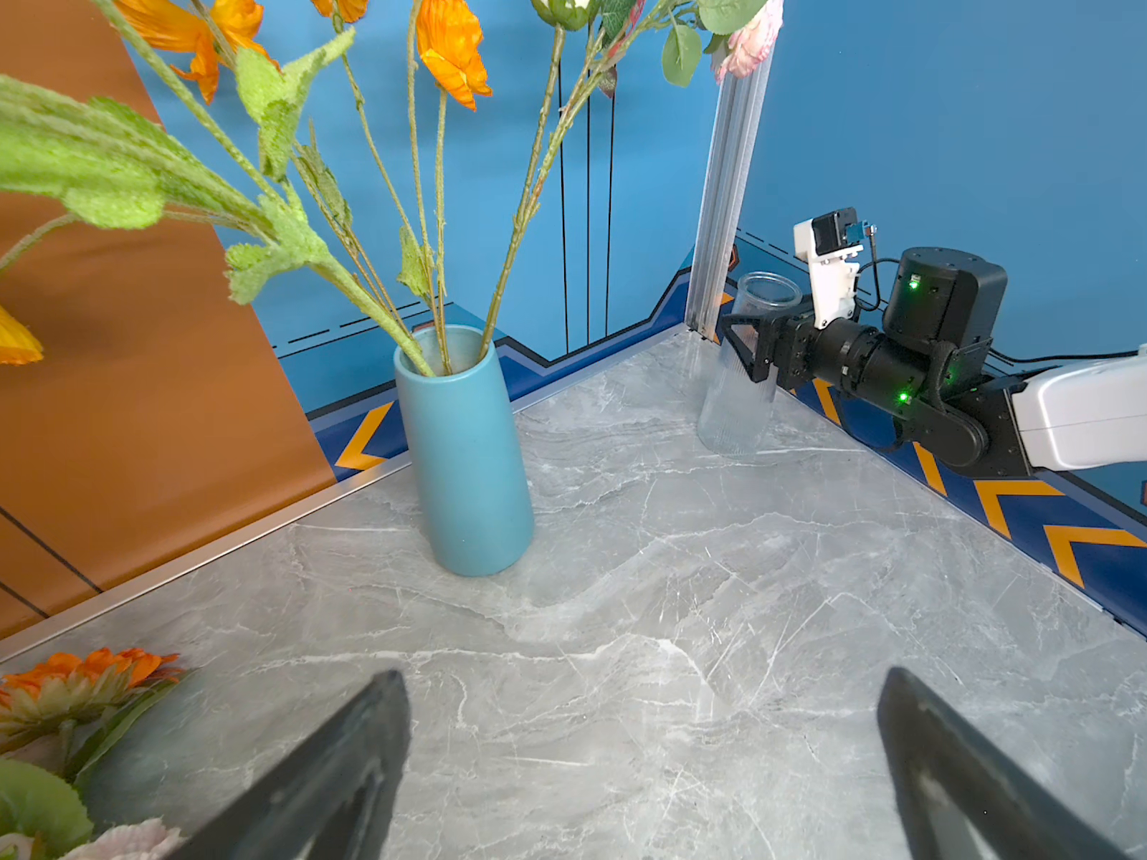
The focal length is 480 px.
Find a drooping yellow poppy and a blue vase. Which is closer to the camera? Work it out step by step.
Drooping yellow poppy: pixel (450, 55), depth ≈ 31.3 cm
Blue vase: pixel (459, 419), depth ≈ 35.2 cm
Comparison: 31.3 < 35.2
Closer: drooping yellow poppy
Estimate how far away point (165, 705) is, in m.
0.370
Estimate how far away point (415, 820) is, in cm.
33.7
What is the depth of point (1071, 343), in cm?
49.4
